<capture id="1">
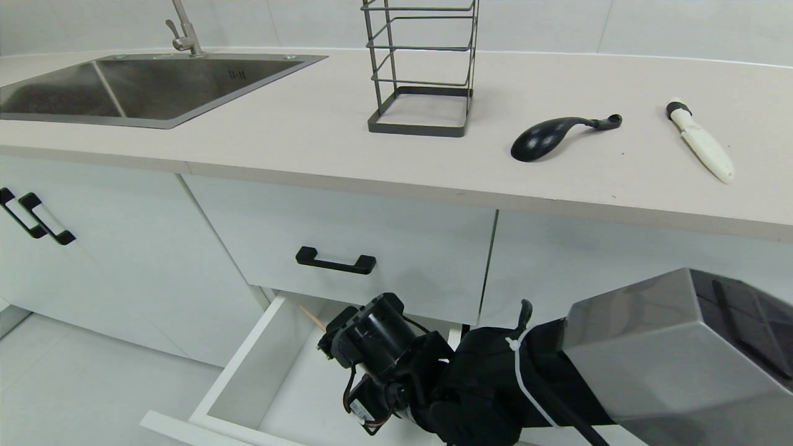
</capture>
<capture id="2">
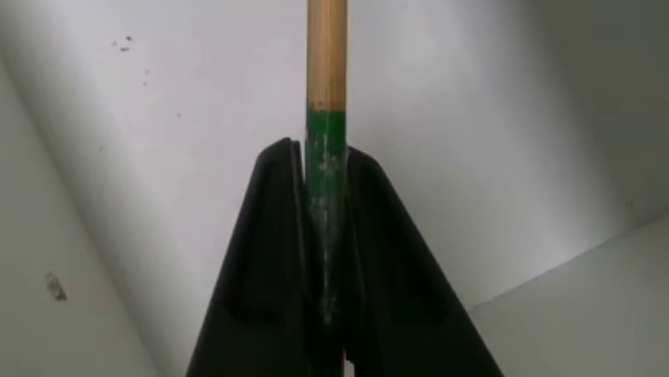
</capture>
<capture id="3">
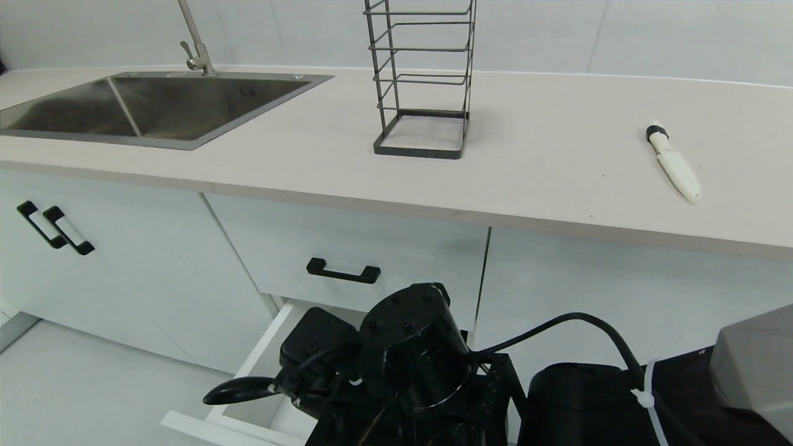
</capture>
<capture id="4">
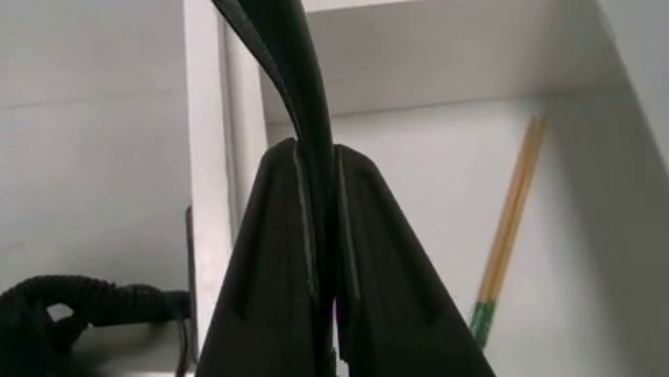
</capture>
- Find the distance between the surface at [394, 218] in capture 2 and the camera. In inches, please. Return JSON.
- {"value_in": 4}
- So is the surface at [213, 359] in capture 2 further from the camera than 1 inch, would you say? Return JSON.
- {"value": true}
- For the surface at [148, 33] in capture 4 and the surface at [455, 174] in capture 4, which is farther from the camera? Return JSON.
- {"value": "surface at [148, 33] in capture 4"}
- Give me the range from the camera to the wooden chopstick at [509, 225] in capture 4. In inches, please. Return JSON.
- {"value_in": 17}
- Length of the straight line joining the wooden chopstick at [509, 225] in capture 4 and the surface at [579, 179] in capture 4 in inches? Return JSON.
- {"value_in": 3}
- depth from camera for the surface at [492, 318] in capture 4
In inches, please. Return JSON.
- {"value_in": 16}
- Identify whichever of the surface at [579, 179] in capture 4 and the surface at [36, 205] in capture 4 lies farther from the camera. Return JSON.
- {"value": "surface at [36, 205] in capture 4"}
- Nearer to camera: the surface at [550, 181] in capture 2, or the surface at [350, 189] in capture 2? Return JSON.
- {"value": "surface at [350, 189] in capture 2"}
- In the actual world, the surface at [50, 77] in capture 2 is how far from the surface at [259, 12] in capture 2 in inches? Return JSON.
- {"value_in": 4}
